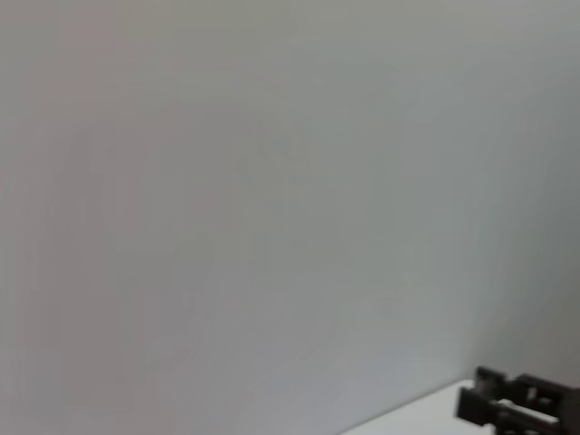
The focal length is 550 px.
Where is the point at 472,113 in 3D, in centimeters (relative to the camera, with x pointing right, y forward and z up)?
(19.9, 58.9, 11.3)

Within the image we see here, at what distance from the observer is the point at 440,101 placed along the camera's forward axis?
1.823ft

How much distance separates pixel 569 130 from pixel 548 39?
0.139m

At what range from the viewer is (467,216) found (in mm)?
634

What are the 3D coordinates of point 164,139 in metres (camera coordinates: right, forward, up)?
(-0.085, 0.391, 0.058)

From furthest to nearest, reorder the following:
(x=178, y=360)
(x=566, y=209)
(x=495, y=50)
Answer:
(x=566, y=209), (x=495, y=50), (x=178, y=360)

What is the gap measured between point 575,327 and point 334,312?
0.560 meters

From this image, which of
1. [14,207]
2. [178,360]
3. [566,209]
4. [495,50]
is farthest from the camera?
[566,209]

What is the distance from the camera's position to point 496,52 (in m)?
0.584

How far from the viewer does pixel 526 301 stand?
2.538 feet

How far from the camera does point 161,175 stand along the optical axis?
15.61 inches

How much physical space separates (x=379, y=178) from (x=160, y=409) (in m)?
0.284

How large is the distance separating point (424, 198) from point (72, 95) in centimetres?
36.7

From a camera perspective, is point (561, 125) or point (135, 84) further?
point (561, 125)

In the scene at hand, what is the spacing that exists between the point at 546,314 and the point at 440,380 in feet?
0.791

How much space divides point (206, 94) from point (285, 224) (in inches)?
5.26

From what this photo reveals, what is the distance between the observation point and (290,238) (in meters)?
0.484

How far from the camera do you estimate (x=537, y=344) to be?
2.730 ft

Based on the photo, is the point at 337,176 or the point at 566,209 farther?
the point at 566,209

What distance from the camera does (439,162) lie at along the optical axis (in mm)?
580

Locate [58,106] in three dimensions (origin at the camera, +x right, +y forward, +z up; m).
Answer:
(-0.140, 0.344, 0.071)

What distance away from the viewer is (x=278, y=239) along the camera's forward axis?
47.7 cm

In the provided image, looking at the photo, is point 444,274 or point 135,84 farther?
point 444,274
